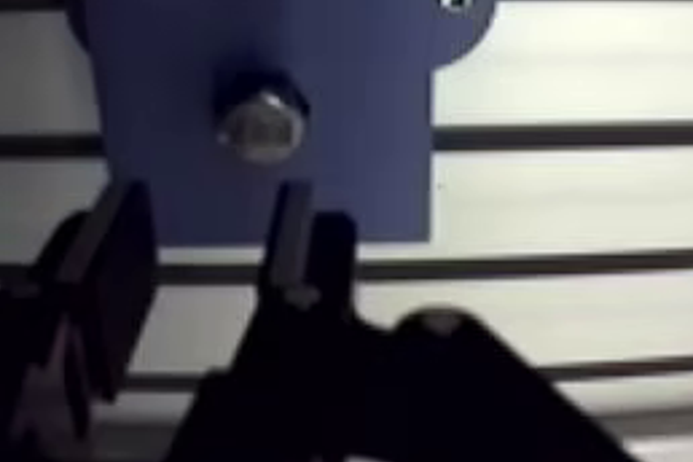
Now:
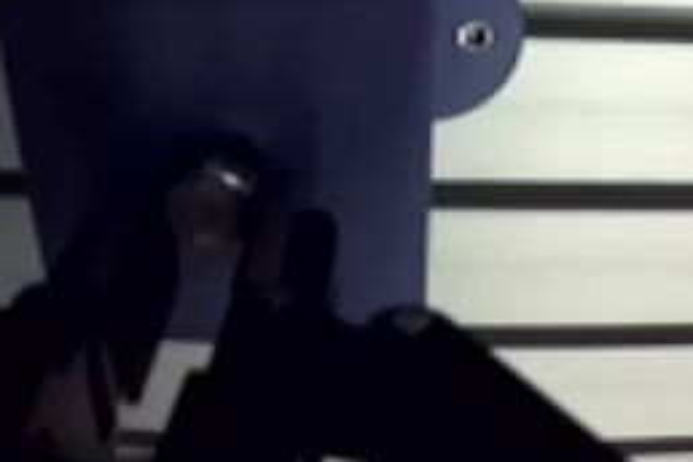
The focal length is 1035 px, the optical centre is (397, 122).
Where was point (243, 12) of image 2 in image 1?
out of view
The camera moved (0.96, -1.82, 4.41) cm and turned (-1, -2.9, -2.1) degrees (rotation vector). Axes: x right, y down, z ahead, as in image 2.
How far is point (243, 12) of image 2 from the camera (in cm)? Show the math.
In image 1: out of view, so can't triangulate
Depth ≈ 16.3 cm
